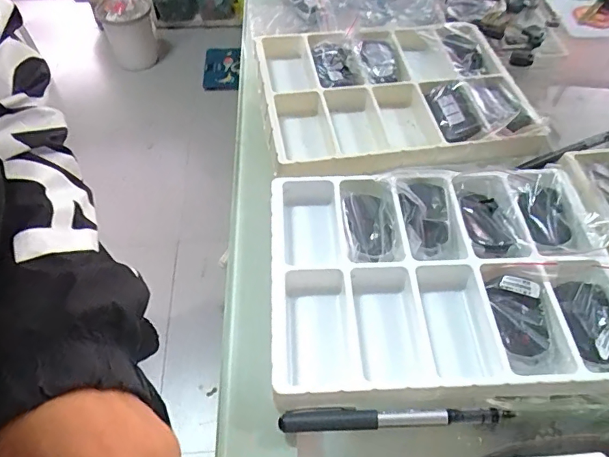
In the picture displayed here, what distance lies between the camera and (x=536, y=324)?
0.312 metres

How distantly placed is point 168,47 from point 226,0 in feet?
1.018

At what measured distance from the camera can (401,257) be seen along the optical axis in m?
0.342

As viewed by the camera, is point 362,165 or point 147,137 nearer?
point 362,165

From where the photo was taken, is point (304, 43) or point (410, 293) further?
point (304, 43)

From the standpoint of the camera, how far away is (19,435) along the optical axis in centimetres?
18.1

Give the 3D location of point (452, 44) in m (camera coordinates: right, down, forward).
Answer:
(0.153, -0.190, 0.487)

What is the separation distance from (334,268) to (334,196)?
0.247 feet

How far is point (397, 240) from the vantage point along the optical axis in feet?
1.161

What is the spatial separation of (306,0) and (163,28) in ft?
5.458

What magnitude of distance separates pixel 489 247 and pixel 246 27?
0.382 metres

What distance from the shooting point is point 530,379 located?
0.285m

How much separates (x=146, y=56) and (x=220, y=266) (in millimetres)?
1063

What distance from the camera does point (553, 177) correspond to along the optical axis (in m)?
0.382

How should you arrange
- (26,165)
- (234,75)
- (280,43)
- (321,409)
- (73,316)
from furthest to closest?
1. (234,75)
2. (280,43)
3. (321,409)
4. (26,165)
5. (73,316)

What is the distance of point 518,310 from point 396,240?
0.096 metres

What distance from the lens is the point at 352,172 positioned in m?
0.393

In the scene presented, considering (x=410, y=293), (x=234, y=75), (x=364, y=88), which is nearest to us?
(x=410, y=293)

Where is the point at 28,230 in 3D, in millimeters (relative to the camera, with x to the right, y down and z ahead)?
(-137, 1, 234)

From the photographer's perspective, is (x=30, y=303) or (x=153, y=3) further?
(x=153, y=3)

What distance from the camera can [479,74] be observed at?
1.509ft

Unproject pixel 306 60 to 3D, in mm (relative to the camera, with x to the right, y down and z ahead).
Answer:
(2, -169, 474)

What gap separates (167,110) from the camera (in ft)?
6.394
